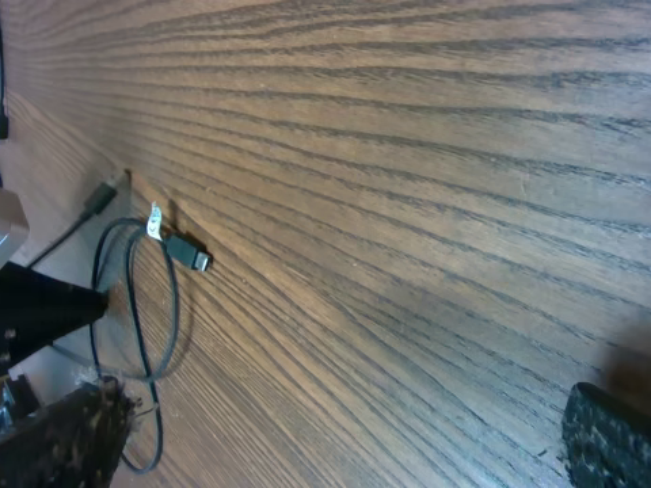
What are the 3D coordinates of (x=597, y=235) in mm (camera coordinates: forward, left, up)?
(95, -61, 2)

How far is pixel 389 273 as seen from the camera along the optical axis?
13.9 centimetres

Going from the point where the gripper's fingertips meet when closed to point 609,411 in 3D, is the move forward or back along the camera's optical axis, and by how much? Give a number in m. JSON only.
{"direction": "back", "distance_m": 0.017}

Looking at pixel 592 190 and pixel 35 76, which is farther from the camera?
pixel 35 76

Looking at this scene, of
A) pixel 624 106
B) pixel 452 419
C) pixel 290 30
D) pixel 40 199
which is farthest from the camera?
pixel 40 199

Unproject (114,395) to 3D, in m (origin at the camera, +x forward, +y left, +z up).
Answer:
(0.091, 0.042, -0.030)

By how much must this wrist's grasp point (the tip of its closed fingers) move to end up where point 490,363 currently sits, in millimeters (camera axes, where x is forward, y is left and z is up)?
(23, -40, 1)

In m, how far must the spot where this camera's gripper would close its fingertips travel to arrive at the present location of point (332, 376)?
0.072

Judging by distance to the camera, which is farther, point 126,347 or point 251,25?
point 126,347

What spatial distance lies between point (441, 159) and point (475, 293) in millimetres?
38

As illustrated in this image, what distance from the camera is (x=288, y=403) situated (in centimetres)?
18.7

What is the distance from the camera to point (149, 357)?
28.6 cm

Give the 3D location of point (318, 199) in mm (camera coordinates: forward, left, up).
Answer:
(158, 2, 16)

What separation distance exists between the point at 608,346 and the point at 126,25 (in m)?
0.272

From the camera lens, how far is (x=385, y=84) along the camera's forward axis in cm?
13.1

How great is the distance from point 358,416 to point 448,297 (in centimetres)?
6.2

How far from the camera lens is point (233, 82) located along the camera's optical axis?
0.184 meters

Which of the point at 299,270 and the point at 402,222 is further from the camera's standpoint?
the point at 299,270

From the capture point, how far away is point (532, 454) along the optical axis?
113 millimetres

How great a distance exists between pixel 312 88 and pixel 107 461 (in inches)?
4.81

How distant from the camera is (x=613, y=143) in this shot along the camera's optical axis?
90 millimetres

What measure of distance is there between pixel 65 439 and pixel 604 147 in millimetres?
118

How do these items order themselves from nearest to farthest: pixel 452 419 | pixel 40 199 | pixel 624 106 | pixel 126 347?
1. pixel 624 106
2. pixel 452 419
3. pixel 126 347
4. pixel 40 199

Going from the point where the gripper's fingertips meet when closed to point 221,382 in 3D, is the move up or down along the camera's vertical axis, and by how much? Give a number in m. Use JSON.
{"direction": "down", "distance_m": 0.036}

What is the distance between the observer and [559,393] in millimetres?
106

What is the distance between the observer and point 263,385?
19.9cm

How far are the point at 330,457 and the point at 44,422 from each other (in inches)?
4.80
